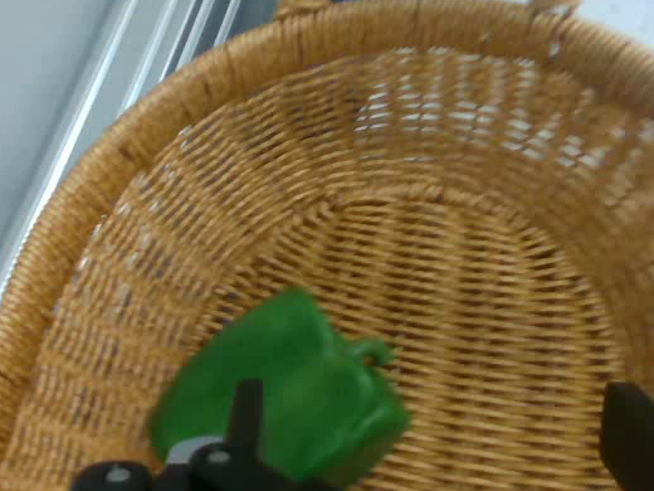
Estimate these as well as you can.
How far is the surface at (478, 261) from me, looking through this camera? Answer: ~12.6 in
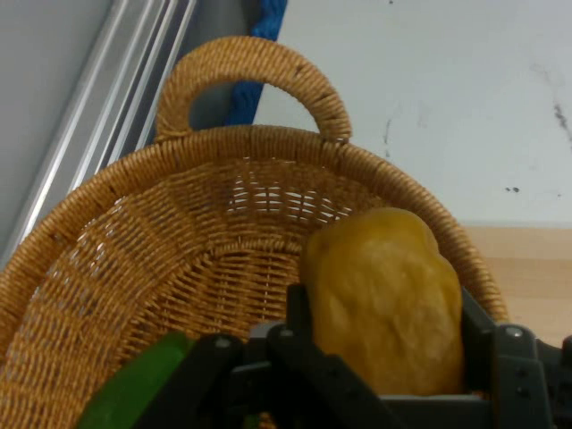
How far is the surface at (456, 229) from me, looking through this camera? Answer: ~9.9 in
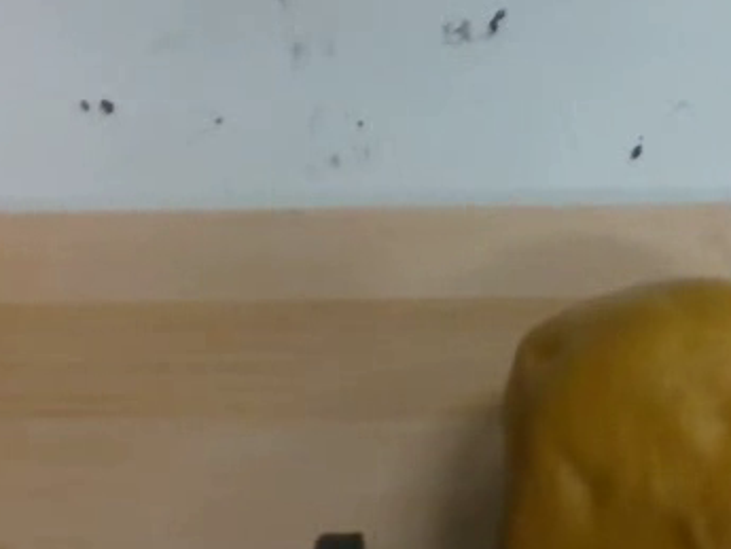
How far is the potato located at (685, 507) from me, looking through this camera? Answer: ~7.2 in
